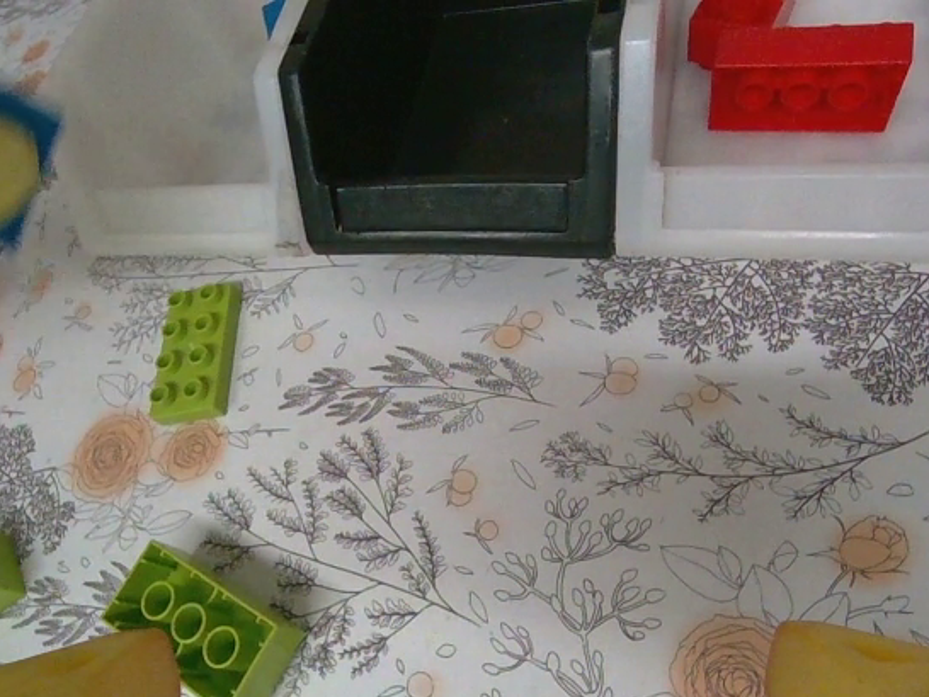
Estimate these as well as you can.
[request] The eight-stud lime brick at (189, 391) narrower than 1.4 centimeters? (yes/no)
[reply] No.
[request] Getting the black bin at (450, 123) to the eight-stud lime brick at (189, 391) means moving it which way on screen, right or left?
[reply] Left.
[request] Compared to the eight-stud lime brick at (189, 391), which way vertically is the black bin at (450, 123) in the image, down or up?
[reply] Up.
